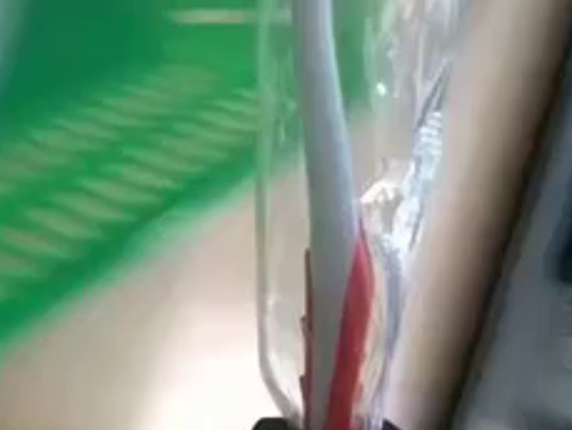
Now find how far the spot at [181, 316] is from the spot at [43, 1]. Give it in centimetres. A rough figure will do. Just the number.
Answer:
10
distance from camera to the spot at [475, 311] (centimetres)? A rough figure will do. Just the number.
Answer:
38
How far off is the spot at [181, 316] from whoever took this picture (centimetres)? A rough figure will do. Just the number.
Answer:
24
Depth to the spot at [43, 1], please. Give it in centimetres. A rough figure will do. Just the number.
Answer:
18
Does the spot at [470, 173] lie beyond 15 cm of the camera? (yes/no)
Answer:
yes
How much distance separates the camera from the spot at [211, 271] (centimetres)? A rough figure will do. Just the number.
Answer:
24
